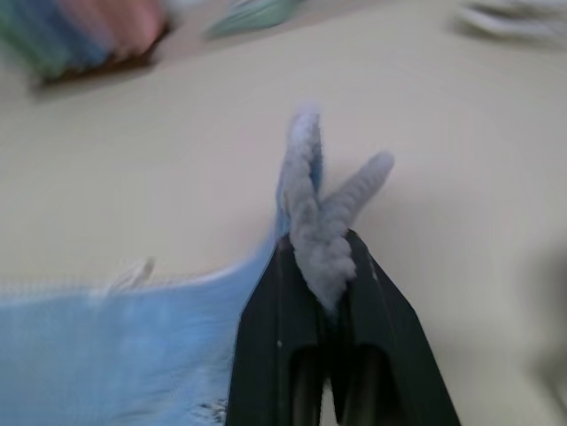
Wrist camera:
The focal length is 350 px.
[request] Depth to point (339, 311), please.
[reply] It's about 6.4 cm away.
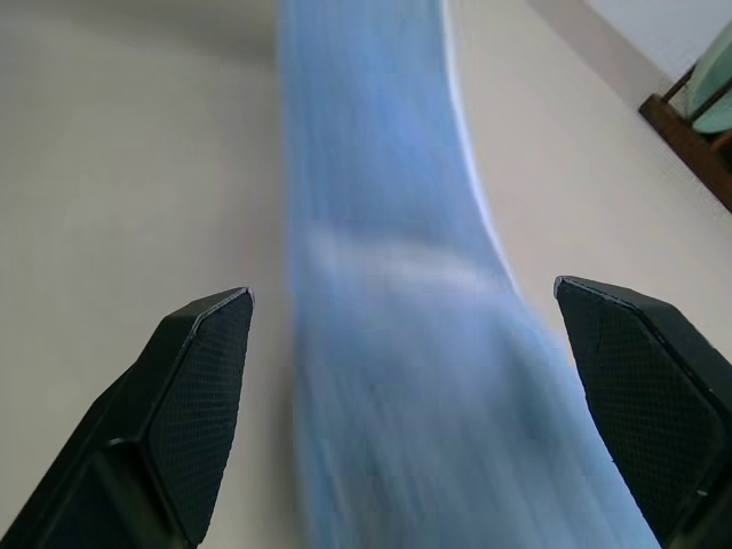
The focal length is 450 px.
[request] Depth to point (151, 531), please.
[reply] It's about 6.2 cm away.
